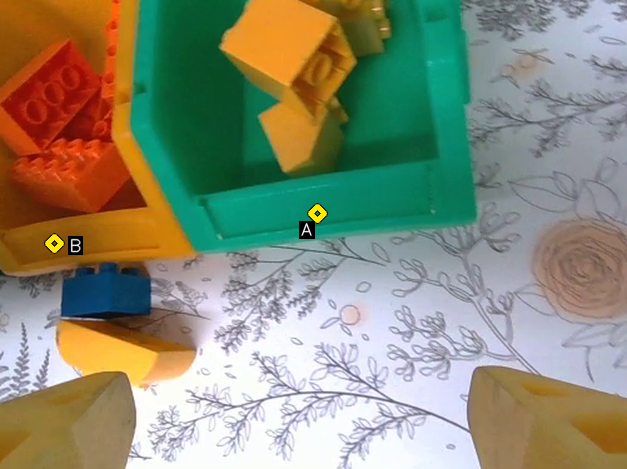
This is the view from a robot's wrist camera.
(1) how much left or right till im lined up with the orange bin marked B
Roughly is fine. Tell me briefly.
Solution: Should be 120 millimetres left.
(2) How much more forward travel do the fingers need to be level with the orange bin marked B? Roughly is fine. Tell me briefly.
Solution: 143 millimetres from the fingertips.
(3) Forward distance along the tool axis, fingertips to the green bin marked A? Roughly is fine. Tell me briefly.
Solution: 105 millimetres along the approach axis.
